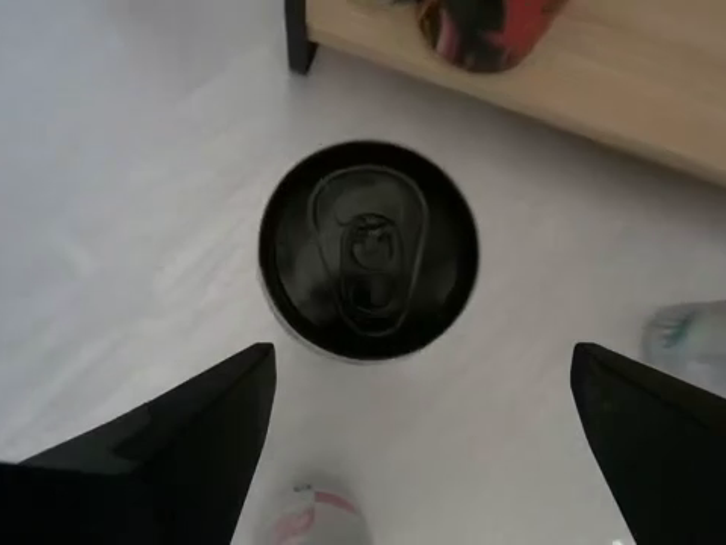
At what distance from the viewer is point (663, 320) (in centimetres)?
28.5

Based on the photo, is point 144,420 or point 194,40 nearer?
point 144,420

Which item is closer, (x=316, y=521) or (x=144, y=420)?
(x=144, y=420)

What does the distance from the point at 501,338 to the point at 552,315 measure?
0.035m

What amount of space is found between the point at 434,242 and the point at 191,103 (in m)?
0.215

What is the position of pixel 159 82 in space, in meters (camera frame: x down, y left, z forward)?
(-0.107, 0.115, 0.278)

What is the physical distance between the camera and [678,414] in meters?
0.071

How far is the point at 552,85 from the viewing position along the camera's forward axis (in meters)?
0.253

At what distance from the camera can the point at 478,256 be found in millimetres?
118

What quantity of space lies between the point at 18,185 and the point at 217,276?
0.114 m

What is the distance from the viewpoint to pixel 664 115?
260 mm

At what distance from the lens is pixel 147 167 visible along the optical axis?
270mm

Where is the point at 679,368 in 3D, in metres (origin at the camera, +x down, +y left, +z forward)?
(0.053, -0.174, 0.261)

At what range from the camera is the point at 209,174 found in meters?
0.274

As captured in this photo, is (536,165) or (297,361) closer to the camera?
(297,361)

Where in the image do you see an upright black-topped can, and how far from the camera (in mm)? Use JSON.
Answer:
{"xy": [369, 249], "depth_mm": 116}

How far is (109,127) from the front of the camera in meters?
0.271

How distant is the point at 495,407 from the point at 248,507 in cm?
14.2
